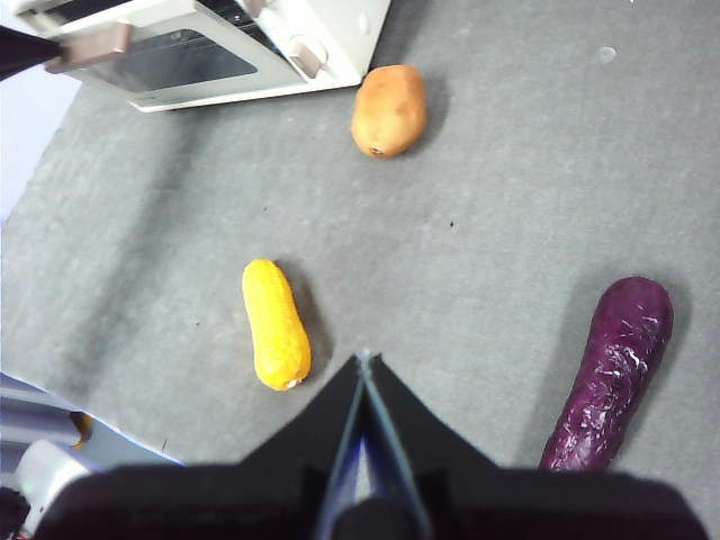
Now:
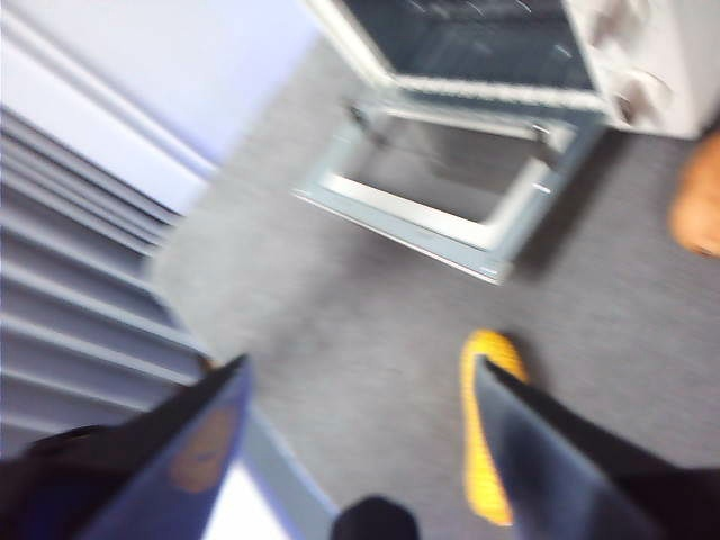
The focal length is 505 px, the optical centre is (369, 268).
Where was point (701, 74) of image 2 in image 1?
[348, 33]
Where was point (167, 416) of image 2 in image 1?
on the gripper
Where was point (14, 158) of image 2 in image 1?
out of view
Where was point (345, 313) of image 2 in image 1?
[148, 296]
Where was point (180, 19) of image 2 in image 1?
out of view
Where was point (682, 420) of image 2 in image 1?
[389, 268]
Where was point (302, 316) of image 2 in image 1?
[110, 314]
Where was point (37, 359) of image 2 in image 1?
out of view
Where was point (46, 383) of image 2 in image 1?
out of view
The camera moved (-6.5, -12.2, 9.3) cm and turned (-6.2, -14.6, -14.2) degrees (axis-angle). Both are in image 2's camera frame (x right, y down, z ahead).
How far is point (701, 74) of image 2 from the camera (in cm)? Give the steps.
In image 1: (348, 33)
Lens distortion: small
Without the rotation = (348, 33) rotated by (6.2, 14.6, 14.2) degrees = (552, -29)
Shift in x = 552 - 701 = -149 px
Pixels from centre = 552 - 369 = 183 px
Depth = (focal length · move right - pixels from centre · move ahead) / shift = (505 · (-6.5) - 183 · 9.3) / (-149) = (-3282.5 - 1701.9) / (-149) = -4984.4 / (-149) = 33.5 cm
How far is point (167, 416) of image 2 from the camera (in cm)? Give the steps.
In image 1: it moves with the camera, so can't triangulate
Depth ≈ 9.3 cm
